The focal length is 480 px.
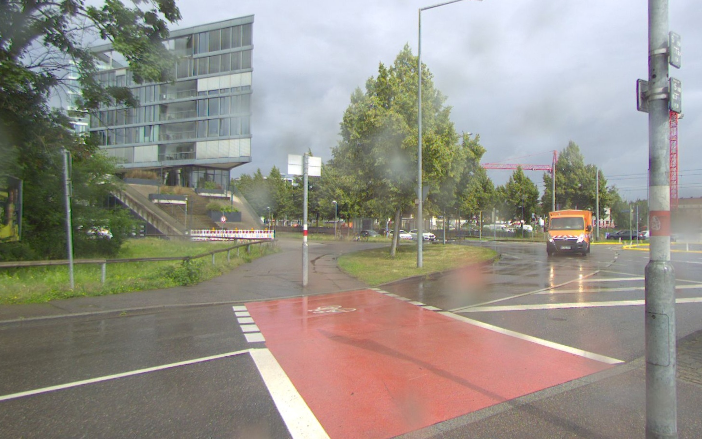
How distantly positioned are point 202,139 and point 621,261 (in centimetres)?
6899

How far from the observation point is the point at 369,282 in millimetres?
13519

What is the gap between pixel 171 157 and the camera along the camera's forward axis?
69358mm

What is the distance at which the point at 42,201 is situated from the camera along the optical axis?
2208 centimetres

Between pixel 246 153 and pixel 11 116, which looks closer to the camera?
pixel 11 116

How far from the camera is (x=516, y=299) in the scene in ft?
32.3

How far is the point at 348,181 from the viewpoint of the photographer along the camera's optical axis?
24631 millimetres

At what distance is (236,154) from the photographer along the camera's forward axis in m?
64.7

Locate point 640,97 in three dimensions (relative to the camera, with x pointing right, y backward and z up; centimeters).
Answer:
(188, -308, 76)

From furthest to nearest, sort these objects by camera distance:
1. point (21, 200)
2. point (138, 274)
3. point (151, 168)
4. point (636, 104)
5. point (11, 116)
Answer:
point (151, 168) → point (21, 200) → point (11, 116) → point (138, 274) → point (636, 104)

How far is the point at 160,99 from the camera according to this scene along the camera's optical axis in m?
70.4

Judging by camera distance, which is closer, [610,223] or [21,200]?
[610,223]

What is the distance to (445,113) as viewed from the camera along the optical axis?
29.7 metres

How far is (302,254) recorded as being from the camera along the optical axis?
1283 cm

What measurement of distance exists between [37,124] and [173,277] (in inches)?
310

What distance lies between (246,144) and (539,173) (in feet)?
156

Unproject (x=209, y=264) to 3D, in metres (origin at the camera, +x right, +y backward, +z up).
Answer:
(-4.50, -15.15, -1.36)

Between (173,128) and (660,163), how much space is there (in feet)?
252

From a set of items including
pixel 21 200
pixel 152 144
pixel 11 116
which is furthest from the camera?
pixel 152 144

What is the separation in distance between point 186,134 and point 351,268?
211 feet

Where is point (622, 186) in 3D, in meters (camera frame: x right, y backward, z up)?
(1.75, -3.06, 0.21)

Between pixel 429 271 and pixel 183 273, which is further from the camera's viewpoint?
pixel 429 271

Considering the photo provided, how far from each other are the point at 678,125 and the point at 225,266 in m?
14.9
